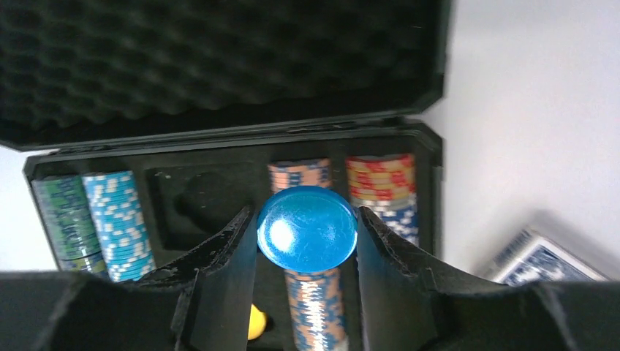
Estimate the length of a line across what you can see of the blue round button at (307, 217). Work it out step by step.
True span: about 4.3 cm
Endpoints: (307, 186), (307, 272)
Span in pixels = 272 - 186 = 86 px
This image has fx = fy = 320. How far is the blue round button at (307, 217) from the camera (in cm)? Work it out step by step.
Distance = focal length * true span / span in pixels = 320 * 4.3 / 86 = 16.0 cm
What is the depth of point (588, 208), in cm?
22.2
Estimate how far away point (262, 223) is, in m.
0.147
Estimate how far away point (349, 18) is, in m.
0.156
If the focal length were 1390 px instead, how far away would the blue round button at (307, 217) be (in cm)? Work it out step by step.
Distance = focal length * true span / span in pixels = 1390 * 4.3 / 86 = 69.5 cm
